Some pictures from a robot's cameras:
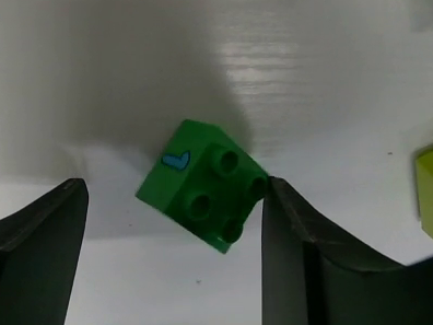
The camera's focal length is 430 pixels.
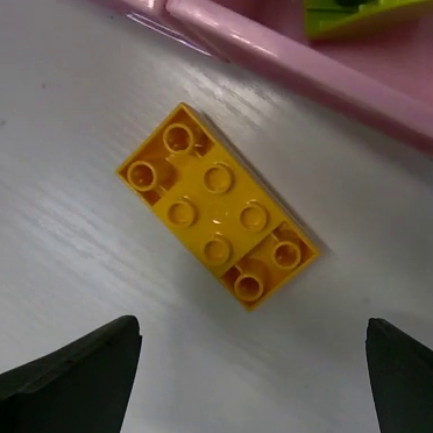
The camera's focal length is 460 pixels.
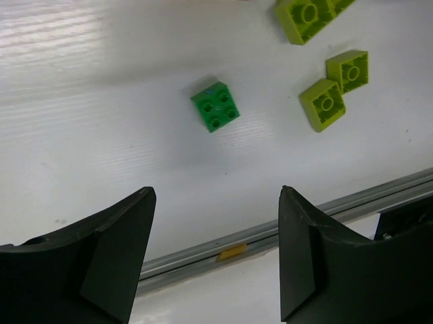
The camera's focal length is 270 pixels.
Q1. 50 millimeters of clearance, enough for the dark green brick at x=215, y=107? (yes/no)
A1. yes

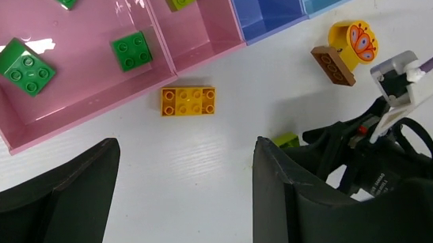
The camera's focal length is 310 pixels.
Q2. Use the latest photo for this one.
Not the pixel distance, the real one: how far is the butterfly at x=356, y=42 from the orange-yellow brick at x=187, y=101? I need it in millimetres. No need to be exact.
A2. Approximately 232 millimeters.

